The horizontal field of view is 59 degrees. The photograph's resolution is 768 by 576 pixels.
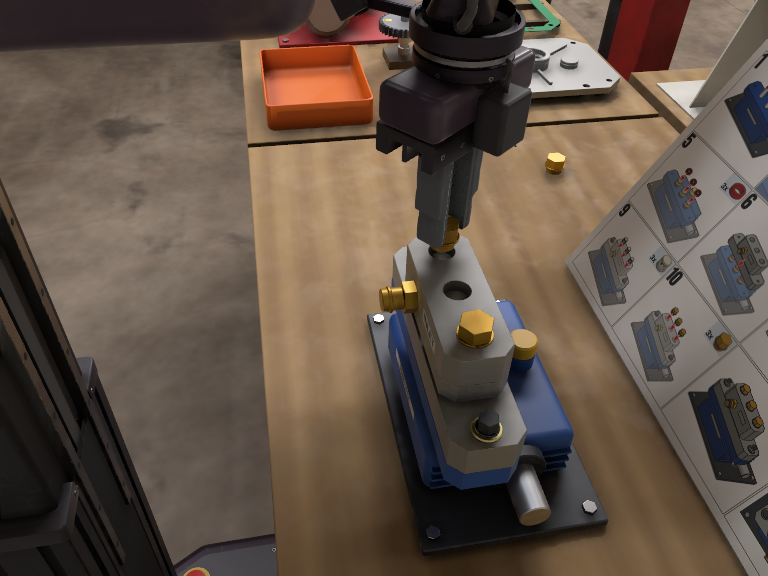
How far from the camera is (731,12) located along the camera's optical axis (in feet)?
12.409

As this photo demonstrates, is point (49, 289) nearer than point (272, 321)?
No

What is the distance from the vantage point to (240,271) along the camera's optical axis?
206.0cm

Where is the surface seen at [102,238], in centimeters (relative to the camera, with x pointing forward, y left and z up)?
(216.3, 90.1, 15.8)

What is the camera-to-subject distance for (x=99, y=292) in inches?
77.81

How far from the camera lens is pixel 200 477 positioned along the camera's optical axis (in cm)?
153.2

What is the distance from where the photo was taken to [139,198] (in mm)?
2330

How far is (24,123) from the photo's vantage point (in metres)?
2.691

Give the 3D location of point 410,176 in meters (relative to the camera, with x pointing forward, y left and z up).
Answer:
(0.869, -0.034, 0.143)

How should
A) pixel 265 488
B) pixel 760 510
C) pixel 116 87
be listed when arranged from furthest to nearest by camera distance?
pixel 116 87 > pixel 265 488 > pixel 760 510

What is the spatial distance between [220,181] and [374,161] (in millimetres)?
1643

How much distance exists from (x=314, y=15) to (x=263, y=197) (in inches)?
18.11

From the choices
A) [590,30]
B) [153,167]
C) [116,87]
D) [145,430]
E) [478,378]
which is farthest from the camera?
[590,30]

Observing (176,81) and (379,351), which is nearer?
(379,351)

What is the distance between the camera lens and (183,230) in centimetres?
220.3

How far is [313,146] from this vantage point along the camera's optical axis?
91.9cm

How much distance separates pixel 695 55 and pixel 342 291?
3.276 metres

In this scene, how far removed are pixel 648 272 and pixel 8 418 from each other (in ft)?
1.765

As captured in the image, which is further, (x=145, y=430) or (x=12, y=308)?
(x=145, y=430)

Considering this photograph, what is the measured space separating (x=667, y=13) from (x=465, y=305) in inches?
44.99

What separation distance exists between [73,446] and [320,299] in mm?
271

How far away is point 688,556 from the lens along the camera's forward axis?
1.639 ft

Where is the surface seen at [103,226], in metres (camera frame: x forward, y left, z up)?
(2.209, 0.917, 0.201)
